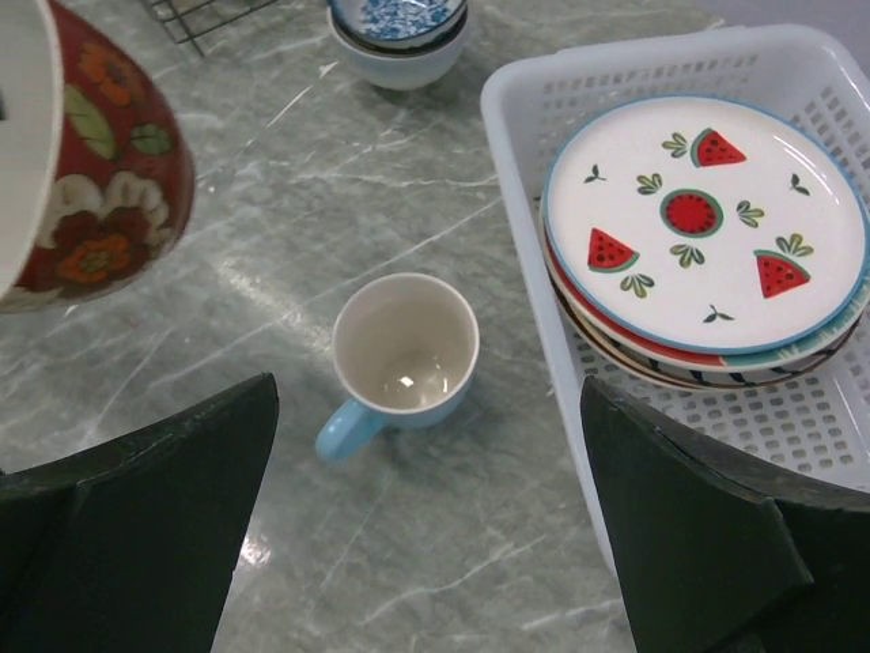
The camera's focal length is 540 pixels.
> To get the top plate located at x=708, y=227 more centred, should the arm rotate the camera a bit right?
yes
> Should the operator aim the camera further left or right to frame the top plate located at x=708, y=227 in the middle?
right
